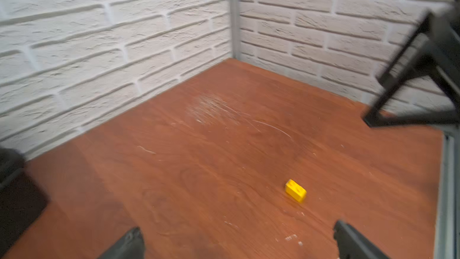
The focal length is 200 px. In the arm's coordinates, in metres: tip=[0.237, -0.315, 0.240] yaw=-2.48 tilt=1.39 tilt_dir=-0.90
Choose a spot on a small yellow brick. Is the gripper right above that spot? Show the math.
Small yellow brick: pixel (294, 189)
Where the gripper would land: below the picture
Offset right in the picture ≈ 0.085 m
Offset up in the picture ≈ 0.159 m
Picture right, in the arm's axes = (cos(yaw), sin(yaw)) = (cos(-2.48), sin(-2.48)) = (-0.789, -0.614)
Picture up, in the arm's axes = (-sin(yaw), cos(yaw)) = (0.614, -0.789)
Move = offset right × picture right + offset up × picture up = 0.085 × (-0.789, -0.614) + 0.159 × (0.614, -0.789) = (0.031, -0.178) m
Goal = tip + move = (0.237, -0.315) + (0.031, -0.178) = (0.268, -0.493) m
Distance to move = √(0.031² + (-0.178)²) = 0.181 m
Lined up (within 0.02 m)? 0.181 ≥ 0.02, so no
